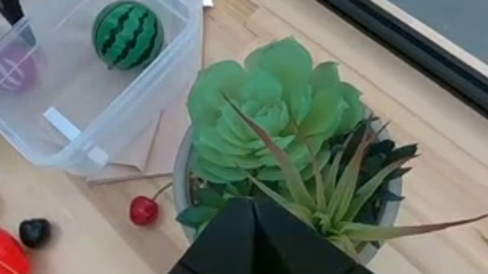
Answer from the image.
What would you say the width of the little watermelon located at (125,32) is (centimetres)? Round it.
6
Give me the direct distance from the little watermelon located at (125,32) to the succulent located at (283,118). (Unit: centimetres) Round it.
20
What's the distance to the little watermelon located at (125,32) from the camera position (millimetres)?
431
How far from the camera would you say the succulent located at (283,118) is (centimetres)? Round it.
28
